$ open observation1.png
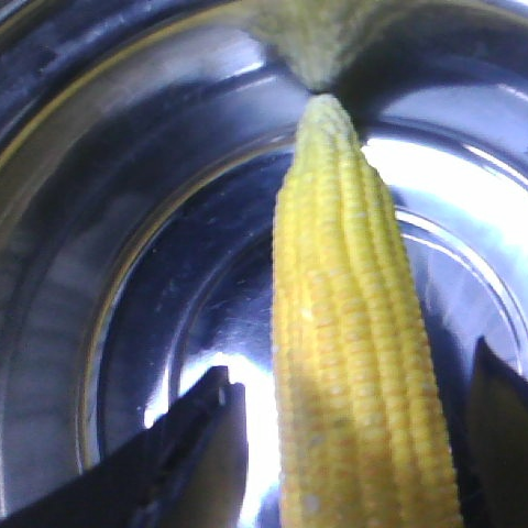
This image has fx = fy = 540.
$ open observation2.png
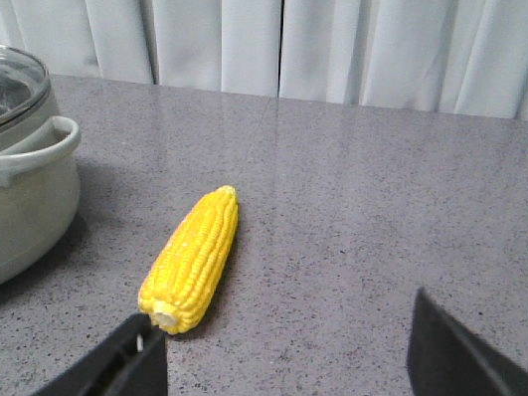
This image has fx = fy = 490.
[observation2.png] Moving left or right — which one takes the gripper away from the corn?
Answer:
Right
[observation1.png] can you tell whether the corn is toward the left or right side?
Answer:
Right
